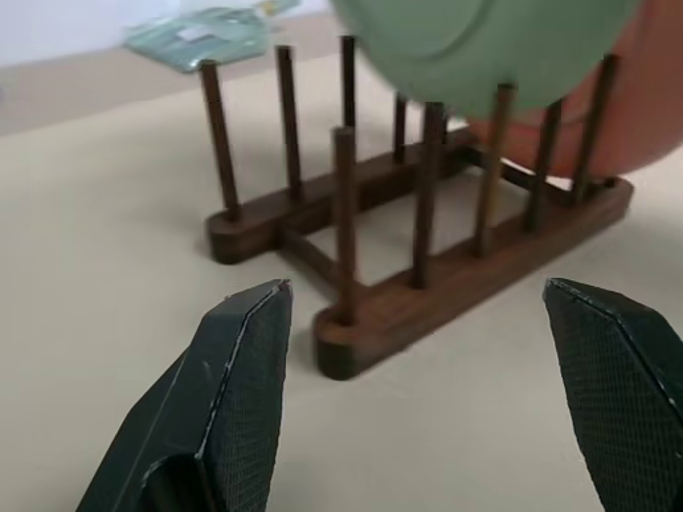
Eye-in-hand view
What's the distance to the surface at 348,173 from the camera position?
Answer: 172 millimetres.
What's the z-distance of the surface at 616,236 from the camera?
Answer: 278 millimetres.
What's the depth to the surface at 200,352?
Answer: 73 millimetres.
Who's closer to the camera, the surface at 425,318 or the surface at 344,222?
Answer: The surface at 344,222.
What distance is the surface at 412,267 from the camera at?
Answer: 223 millimetres.
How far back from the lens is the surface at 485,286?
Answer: 239 millimetres.
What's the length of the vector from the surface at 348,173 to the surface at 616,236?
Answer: 183 millimetres.
